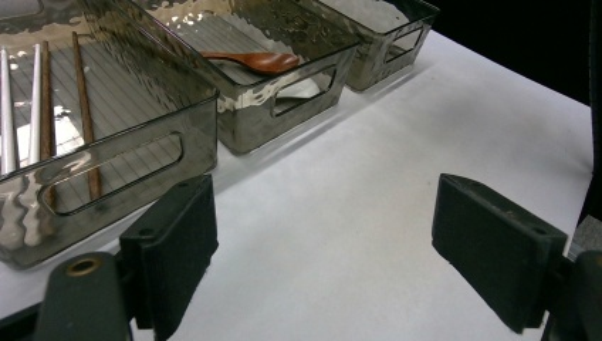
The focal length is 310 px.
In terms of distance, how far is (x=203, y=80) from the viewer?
0.227 meters

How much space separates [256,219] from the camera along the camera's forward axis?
242mm

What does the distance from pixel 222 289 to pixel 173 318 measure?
14.2cm

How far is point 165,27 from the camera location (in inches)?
9.95

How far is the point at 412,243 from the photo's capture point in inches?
9.97

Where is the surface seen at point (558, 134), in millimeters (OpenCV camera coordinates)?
(344, -49, 407)

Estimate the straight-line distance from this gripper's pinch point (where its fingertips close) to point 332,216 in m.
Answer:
0.147

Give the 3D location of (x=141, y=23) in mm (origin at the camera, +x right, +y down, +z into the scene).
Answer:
(-143, -132, 273)

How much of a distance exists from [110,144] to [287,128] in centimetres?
16.5

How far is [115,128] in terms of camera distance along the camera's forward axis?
272mm

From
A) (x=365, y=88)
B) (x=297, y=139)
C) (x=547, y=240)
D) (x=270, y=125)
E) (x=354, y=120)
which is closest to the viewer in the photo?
(x=547, y=240)

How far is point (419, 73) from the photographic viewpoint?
0.443 m

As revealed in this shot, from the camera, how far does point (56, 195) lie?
221 millimetres

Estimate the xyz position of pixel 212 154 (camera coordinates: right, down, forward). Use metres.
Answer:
(-0.071, -0.014, 0.248)

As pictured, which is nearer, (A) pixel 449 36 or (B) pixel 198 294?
(B) pixel 198 294

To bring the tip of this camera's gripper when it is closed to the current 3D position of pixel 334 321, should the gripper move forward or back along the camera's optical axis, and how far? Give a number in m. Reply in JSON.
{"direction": "forward", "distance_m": 0.089}

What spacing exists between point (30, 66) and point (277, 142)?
0.842 feet

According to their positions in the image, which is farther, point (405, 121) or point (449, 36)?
point (449, 36)

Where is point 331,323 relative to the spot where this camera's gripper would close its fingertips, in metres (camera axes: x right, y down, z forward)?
(0.011, 0.093, 0.089)

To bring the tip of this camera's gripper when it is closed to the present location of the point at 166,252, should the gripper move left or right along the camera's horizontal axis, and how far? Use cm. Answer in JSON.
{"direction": "left", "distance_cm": 3.9}

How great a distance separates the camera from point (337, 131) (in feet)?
1.074

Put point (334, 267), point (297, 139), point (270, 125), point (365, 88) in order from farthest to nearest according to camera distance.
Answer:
1. point (365, 88)
2. point (297, 139)
3. point (270, 125)
4. point (334, 267)

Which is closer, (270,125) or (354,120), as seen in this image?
(270,125)

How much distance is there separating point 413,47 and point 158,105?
333 mm

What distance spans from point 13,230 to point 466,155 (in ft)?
1.266

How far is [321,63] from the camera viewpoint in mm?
272

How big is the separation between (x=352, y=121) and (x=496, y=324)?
223 millimetres
